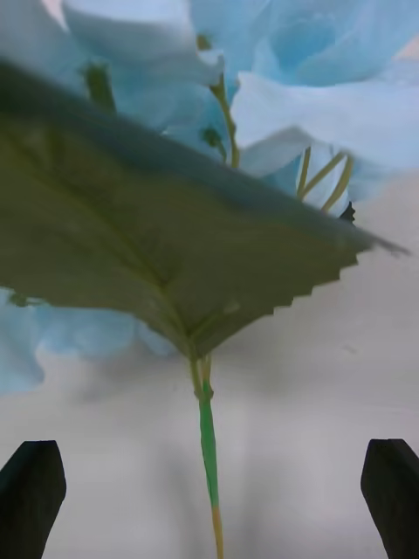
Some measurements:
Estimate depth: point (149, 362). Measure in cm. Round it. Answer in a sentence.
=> Its depth is about 15 cm.
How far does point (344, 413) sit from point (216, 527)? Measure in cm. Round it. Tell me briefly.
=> Just about 7 cm.
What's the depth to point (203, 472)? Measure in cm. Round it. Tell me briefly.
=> Estimated at 15 cm.
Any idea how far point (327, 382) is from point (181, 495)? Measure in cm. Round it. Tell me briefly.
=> Close to 8 cm.
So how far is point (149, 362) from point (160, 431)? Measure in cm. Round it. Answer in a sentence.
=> It's about 3 cm.
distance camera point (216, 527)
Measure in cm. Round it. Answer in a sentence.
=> Point (216, 527) sits about 14 cm away.
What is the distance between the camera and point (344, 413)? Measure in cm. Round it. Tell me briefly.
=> 14 cm or so.
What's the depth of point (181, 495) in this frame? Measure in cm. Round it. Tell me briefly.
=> Depth: 15 cm.
